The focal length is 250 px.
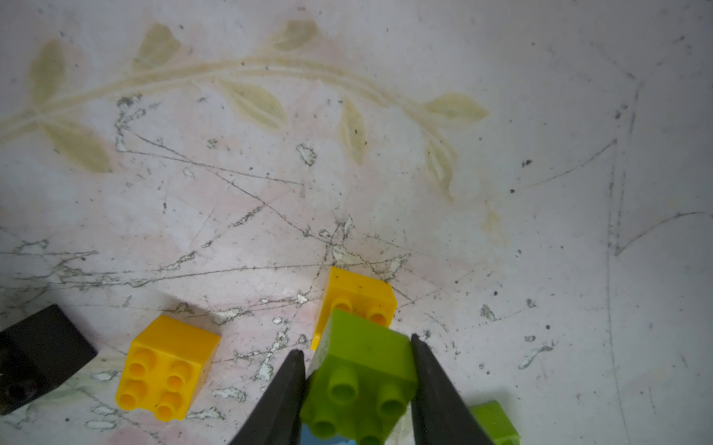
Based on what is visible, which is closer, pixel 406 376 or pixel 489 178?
pixel 406 376

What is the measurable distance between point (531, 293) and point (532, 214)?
0.136ft

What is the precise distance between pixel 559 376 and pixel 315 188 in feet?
0.58

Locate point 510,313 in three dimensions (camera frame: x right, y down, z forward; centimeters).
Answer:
(8.6, 4.8, 13.7)

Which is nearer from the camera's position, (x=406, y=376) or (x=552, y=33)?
(x=406, y=376)

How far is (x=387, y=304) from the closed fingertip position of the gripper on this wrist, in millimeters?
25

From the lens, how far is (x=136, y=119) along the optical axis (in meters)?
0.11

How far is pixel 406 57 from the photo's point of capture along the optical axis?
10.7 cm

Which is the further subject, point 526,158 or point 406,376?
point 526,158

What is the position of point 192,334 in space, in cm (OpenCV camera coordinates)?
(-7.9, 5.3, 12.3)

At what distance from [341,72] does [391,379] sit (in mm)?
110

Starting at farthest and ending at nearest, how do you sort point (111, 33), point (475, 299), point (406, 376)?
point (475, 299)
point (111, 33)
point (406, 376)

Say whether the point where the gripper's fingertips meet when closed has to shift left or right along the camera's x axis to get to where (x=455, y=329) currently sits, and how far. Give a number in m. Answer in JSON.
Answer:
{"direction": "right", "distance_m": 0.055}

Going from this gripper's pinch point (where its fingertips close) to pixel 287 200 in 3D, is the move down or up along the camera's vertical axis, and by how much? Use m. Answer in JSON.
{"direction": "up", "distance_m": 0.059}

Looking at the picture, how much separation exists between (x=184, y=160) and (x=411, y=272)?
0.12 metres

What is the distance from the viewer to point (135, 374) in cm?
10.7

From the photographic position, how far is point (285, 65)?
0.10m

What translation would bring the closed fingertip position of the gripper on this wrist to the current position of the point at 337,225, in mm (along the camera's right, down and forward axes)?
(-8, -48, 26)

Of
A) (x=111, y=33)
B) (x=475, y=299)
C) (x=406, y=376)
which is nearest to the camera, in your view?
(x=406, y=376)

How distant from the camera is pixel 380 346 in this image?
8.3cm

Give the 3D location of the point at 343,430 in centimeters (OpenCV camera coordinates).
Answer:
(-0.3, 6.3, 8.1)

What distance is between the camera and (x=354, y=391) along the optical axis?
0.245 ft

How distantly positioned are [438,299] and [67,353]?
0.19 meters

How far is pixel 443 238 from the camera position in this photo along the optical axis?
12.5 cm

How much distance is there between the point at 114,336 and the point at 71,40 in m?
0.12

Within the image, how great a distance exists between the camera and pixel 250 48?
103 mm

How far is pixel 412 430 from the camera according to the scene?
0.15m
